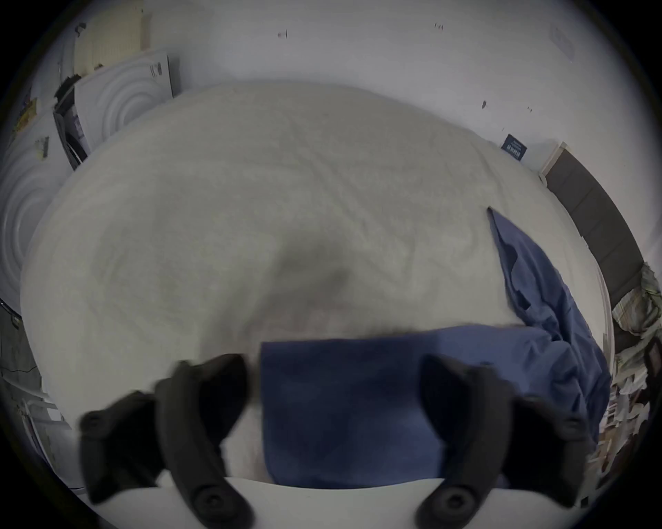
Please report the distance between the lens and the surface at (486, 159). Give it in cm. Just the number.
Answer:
37.3
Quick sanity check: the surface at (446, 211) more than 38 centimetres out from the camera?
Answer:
no
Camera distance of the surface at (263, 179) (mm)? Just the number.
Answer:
168
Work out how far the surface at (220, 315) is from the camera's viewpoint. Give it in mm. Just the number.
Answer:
105
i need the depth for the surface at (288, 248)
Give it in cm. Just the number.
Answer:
13.5
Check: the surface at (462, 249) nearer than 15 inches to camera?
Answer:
yes
